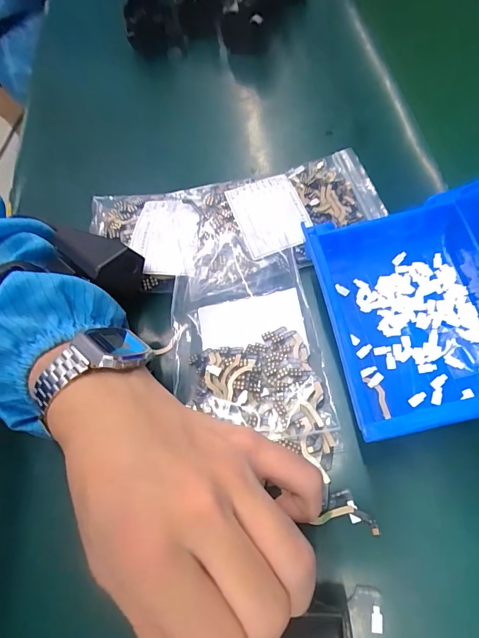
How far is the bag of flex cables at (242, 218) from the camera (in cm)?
29.5
